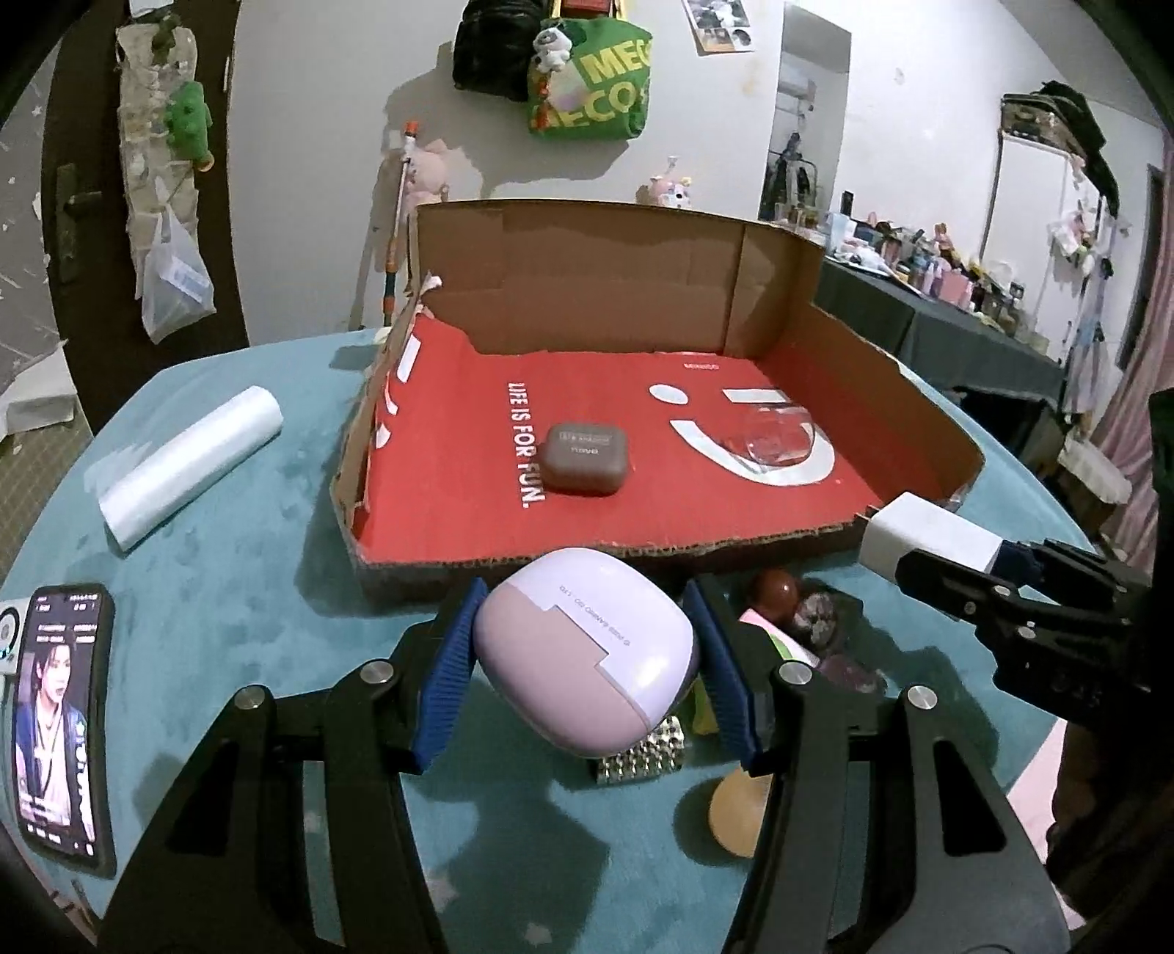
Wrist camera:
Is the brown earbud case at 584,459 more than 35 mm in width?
Yes.
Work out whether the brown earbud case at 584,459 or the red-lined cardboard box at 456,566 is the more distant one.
It's the brown earbud case.
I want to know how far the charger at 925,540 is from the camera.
Depth: 14.0 cm.
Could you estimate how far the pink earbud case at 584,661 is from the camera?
The camera is 8.6 cm from the pink earbud case at 584,661.
